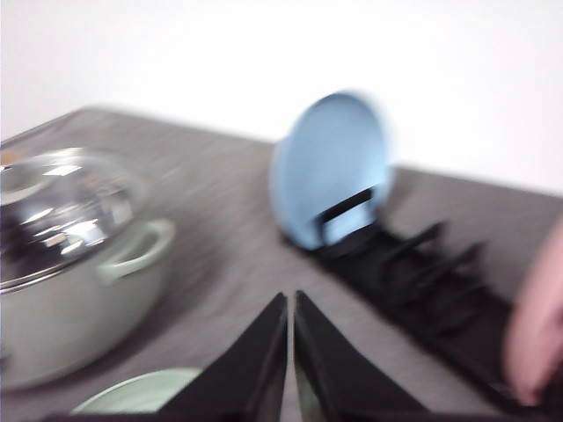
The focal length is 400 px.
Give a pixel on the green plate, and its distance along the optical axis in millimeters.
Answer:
(145, 393), 365 millimeters

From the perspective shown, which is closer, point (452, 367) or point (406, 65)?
point (452, 367)

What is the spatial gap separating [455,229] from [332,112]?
256mm

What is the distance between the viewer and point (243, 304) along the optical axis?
0.471 m

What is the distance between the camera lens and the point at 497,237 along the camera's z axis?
0.565 metres

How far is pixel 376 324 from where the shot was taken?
44.4 cm

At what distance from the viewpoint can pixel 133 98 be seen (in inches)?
38.50

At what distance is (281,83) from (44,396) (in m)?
0.621

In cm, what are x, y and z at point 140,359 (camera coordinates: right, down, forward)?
(-15.4, 15.4, 41.2)

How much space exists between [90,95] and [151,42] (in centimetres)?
28.9

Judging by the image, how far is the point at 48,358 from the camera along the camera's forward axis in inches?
13.92

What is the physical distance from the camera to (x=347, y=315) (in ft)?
1.496

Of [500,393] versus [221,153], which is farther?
[221,153]

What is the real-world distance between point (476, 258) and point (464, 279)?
45 mm

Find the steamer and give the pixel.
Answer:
(75, 255)

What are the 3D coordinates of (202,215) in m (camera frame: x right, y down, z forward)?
(-0.136, 0.009, 0.624)

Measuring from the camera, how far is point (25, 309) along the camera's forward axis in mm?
325

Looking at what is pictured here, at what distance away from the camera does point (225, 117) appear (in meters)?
0.880

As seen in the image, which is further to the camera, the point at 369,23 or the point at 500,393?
the point at 369,23

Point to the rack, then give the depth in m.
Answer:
[413,272], 0.503 m
